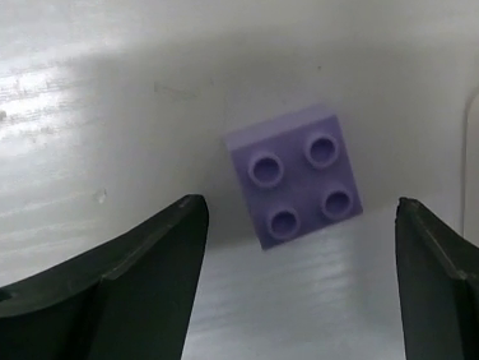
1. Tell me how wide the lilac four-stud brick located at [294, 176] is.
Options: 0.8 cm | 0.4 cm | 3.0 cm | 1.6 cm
3.0 cm
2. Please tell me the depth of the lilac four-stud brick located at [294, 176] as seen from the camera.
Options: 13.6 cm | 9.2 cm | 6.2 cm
13.6 cm
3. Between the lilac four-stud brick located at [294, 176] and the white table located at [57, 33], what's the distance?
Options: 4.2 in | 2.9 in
2.9 in
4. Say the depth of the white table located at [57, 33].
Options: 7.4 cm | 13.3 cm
13.3 cm
